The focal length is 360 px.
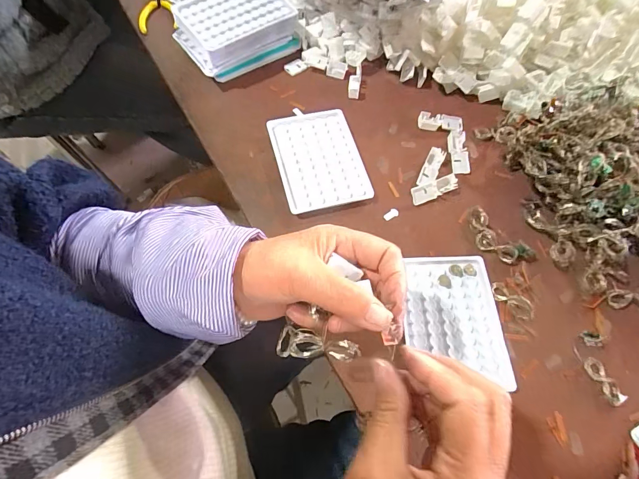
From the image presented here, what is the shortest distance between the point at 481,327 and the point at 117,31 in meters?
0.984

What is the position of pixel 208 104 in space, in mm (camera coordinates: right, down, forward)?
(-144, -174, 463)

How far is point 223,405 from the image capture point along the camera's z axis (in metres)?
0.397

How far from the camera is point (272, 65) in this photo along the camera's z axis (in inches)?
19.26

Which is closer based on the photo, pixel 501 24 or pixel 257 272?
pixel 257 272

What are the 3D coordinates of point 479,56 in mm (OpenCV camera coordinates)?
(203, -232, 455)

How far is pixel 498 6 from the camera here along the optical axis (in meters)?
0.433

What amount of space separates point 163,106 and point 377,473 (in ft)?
2.765

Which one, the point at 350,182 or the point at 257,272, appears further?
the point at 350,182

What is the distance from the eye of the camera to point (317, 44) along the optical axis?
492mm

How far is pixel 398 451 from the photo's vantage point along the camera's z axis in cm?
18.7

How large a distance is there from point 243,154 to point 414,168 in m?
0.205

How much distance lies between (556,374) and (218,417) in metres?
0.330

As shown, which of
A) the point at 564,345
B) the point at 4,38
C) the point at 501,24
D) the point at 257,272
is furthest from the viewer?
the point at 4,38

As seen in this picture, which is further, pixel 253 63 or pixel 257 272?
pixel 253 63

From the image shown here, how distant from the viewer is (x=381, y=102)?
0.476m

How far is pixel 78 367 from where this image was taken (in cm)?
21.0

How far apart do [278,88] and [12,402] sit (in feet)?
1.374

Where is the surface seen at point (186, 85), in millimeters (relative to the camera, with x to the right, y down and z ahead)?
(-174, -201, 468)

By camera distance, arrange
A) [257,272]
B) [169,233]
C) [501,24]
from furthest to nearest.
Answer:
[501,24] > [169,233] > [257,272]

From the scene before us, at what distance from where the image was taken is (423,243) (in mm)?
381

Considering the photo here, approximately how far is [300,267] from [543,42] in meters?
0.456

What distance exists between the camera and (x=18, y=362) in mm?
184
